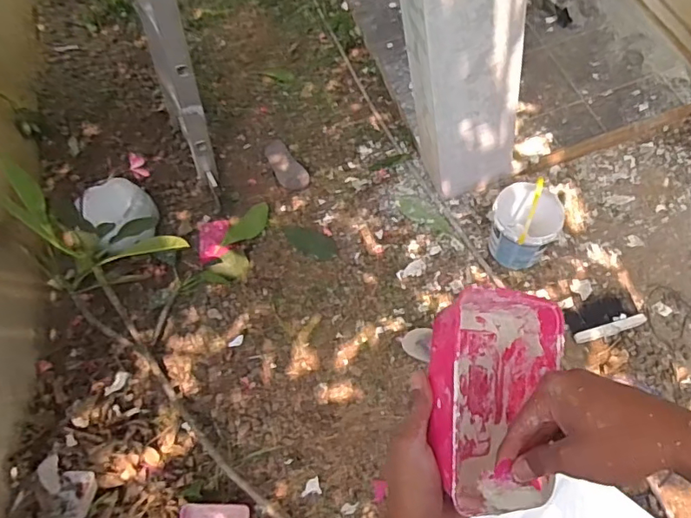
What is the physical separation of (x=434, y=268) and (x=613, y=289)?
21.63 inches

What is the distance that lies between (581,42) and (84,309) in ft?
6.251

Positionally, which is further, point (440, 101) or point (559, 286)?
point (559, 286)

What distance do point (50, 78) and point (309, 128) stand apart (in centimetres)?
109.2

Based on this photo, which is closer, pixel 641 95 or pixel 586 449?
pixel 586 449

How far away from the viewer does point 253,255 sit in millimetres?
1742

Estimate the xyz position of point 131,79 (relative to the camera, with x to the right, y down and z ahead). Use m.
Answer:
(-0.797, -0.687, 2.254)

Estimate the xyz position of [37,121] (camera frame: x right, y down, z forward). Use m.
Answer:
(-1.042, -0.472, 2.084)

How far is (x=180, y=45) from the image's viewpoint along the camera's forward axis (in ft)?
5.010

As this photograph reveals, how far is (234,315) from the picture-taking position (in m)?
1.654

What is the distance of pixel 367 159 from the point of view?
1.878 meters

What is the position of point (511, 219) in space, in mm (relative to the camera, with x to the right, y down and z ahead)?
(507, -121, 1516)

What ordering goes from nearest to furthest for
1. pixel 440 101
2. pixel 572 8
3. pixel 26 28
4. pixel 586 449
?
pixel 586 449, pixel 440 101, pixel 572 8, pixel 26 28

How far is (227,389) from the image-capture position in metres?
1.523

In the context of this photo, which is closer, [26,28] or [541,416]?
[541,416]

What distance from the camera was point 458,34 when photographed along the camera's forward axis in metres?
1.194

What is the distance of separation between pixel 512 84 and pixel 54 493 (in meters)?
1.531

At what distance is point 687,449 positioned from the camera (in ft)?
0.908

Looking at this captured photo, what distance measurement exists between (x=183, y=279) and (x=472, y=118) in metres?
1.011

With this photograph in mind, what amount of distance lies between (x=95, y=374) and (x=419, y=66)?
119.9 cm

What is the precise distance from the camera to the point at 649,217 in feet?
5.068

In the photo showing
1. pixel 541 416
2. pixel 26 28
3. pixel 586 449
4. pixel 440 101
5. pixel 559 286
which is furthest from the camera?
pixel 26 28

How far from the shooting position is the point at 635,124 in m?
1.649
